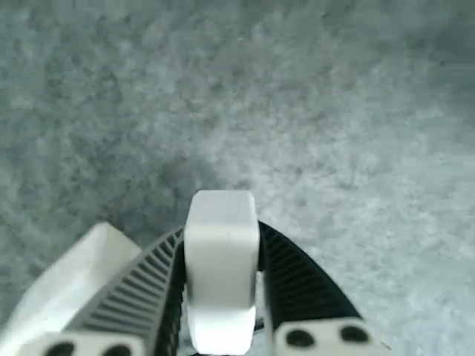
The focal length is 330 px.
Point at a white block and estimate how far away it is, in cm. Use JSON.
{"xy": [221, 218], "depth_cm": 10.5}
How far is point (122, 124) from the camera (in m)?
0.116
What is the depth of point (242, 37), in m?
0.115
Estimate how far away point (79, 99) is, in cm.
11.1
